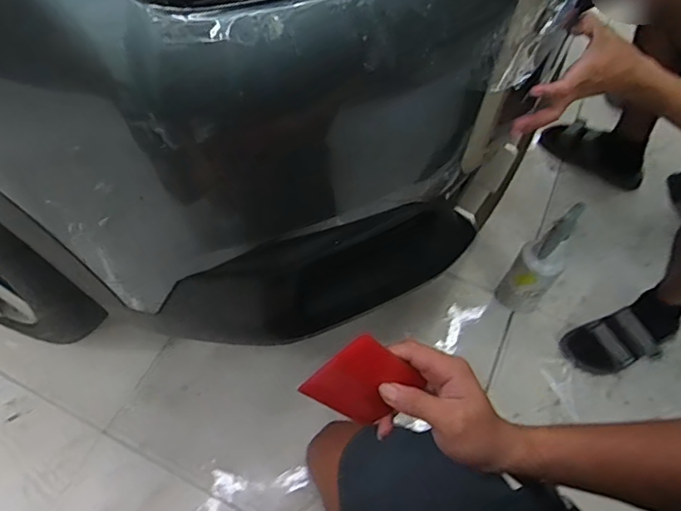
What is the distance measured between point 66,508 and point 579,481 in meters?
0.792

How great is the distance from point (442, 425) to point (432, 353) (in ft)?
0.199

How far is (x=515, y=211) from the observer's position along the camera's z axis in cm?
123.0

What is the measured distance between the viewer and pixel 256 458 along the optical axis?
3.024 ft

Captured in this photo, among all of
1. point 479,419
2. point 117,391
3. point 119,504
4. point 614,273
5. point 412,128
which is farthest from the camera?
point 614,273

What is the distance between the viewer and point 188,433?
3.139 feet

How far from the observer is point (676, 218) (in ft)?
4.100

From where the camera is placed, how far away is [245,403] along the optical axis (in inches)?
38.42

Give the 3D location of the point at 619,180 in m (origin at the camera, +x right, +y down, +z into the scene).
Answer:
(0.653, -0.176, 1.259)

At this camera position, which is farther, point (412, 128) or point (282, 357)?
point (282, 357)

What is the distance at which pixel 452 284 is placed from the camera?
1.121 metres

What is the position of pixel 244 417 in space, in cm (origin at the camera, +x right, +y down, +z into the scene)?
(-17.6, 29.8, 96.1)

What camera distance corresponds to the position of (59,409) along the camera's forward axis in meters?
0.956

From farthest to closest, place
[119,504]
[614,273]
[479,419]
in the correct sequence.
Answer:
[614,273]
[119,504]
[479,419]

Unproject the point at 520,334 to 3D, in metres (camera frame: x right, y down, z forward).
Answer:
(0.353, 0.155, 1.050)

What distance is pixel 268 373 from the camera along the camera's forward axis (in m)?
0.999

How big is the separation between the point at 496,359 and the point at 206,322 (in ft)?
1.986

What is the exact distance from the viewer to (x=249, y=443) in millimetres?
938

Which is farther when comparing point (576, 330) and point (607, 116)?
point (607, 116)

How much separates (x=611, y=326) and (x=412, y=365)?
0.716 meters

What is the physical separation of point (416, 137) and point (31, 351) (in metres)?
0.855

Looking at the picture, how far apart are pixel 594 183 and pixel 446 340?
57.3 centimetres

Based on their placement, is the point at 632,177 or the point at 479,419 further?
the point at 632,177
